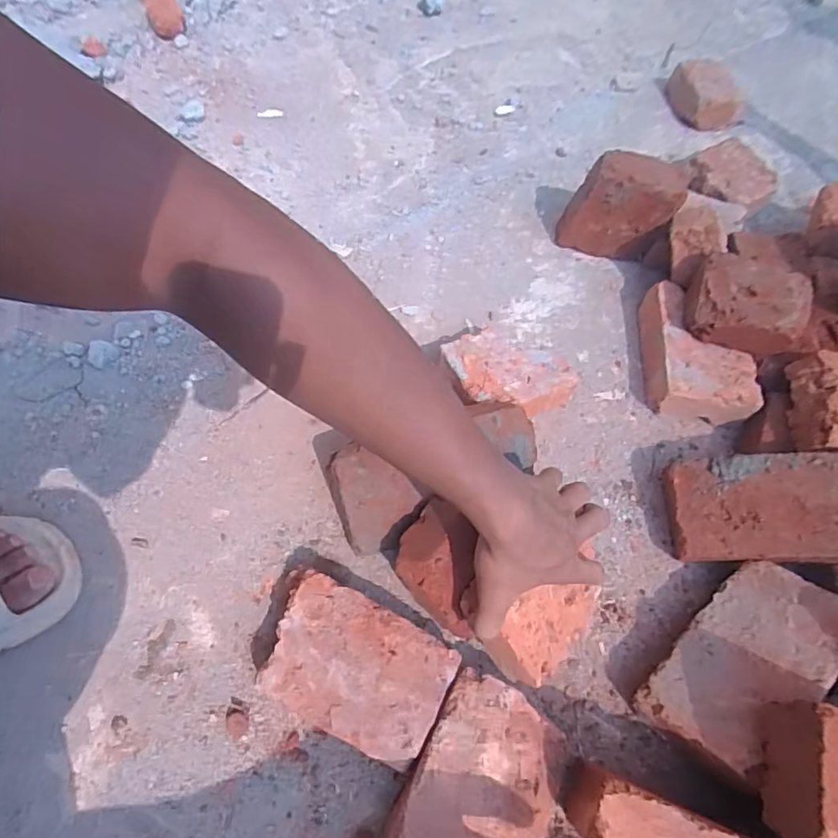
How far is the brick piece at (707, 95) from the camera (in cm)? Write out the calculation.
Edge pixels: (664, 95), (741, 95)
Physical size ≈ 11.5 cm
Size in pixels = 741 - 664 = 77 px
Focal length ≈ 550 px
Depth = focal length · physical size / size in pixels = 550 · 11.5 / 77 = 82.1 cm
